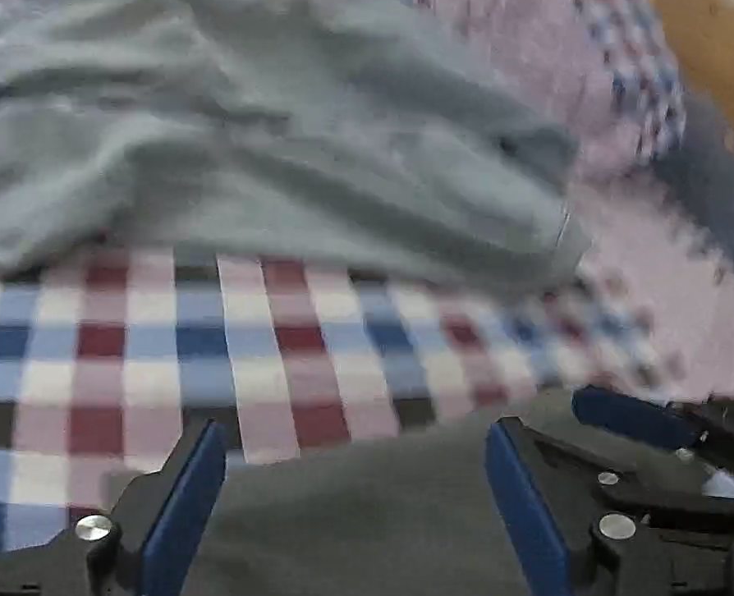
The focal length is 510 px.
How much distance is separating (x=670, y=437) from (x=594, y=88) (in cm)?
55.4

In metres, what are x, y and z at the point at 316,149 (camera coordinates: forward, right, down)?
(0.363, -0.037, -0.110)

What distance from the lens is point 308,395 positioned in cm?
23.2

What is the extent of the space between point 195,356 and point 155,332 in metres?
0.025

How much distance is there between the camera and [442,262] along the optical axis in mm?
330

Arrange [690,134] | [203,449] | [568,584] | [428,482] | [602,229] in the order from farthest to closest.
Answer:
[690,134] → [602,229] → [428,482] → [203,449] → [568,584]

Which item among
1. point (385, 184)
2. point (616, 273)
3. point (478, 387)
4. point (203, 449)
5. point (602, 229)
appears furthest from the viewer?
point (602, 229)

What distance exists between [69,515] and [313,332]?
150 mm

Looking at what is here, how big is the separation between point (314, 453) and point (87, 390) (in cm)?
10.4

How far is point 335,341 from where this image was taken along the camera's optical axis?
26.0cm

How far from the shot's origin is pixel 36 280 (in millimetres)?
230

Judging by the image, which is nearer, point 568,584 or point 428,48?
point 568,584

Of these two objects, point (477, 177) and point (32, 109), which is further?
point (477, 177)

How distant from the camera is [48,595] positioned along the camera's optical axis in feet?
0.173

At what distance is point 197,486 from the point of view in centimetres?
9.4

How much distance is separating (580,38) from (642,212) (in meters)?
0.255

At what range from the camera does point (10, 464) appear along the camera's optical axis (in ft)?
0.518

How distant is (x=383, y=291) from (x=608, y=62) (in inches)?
20.74

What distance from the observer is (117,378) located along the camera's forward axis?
205 millimetres

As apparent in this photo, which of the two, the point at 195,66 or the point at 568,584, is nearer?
the point at 568,584

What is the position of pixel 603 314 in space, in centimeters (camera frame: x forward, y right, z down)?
(37.2, 18.9, 1.3)

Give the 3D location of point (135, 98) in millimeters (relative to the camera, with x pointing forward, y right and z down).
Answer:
(348, -182, -159)

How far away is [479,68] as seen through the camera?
0.498 metres
